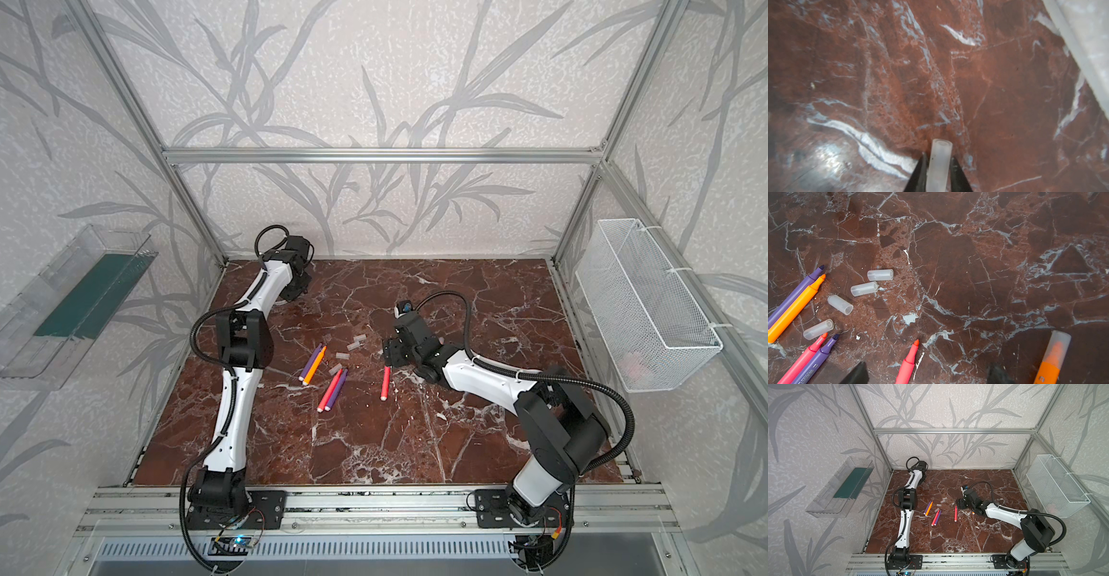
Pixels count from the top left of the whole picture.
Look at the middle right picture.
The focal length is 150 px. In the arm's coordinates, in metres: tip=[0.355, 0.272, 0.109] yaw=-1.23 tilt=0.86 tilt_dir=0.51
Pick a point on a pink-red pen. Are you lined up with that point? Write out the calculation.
Pink-red pen: pixel (902, 379)
Spot straight below the gripper: (938, 358)
Error right in the image ≈ -0.042 m
Error up in the image ≈ -0.021 m
Image right, in the arm's axes = (cos(yaw), sin(yaw)) = (cos(-1.23), sin(-1.23)) = (0.334, -0.942)
Image up, in the arm's axes = (-sin(yaw), cos(yaw)) = (0.942, 0.334)
Move = error right * image right + error up * image up = -0.042 * (0.334, -0.942) + (-0.021) * (0.942, 0.334) = (-0.034, 0.033) m
Target = tip + move = (0.355, 0.272) + (-0.034, 0.033) = (0.321, 0.305) m
Length of the move = sqrt((-0.034)^2 + 0.033^2) = 0.047 m
Lined up (within 0.02 m)? 0.047 >= 0.02, so no
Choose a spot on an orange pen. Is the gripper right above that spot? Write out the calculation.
Orange pen: pixel (1048, 375)
Spot straight below the gripper: (938, 358)
Error right in the image ≈ 0.113 m
Error up in the image ≈ -0.013 m
Image right, in the arm's axes = (cos(yaw), sin(yaw)) = (cos(-1.23), sin(-1.23)) = (0.334, -0.942)
Image up, in the arm's axes = (-sin(yaw), cos(yaw)) = (0.942, 0.334)
Move = error right * image right + error up * image up = 0.113 * (0.334, -0.942) + (-0.013) * (0.942, 0.334) = (0.025, -0.111) m
Target = tip + move = (0.355, 0.272) + (0.025, -0.111) = (0.380, 0.161) m
Length of the move = sqrt(0.025^2 + (-0.111)^2) = 0.114 m
Lined up (within 0.02 m)? 0.114 >= 0.02, so no
